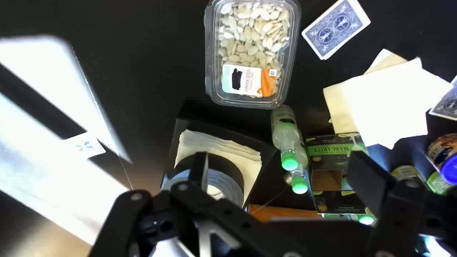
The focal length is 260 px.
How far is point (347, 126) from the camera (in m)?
0.545
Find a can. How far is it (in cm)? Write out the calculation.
Pixel: (441, 150)
Edges: (442, 136), (442, 178)
Size in pixels = 178 − 136 = 42 px
Actual size ≈ 8.7 cm
Depth = focal length × actual size / size in pixels = 260 × 8.7 / 42 = 53.9 cm
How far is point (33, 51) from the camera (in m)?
0.521
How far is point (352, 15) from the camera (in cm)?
43.2
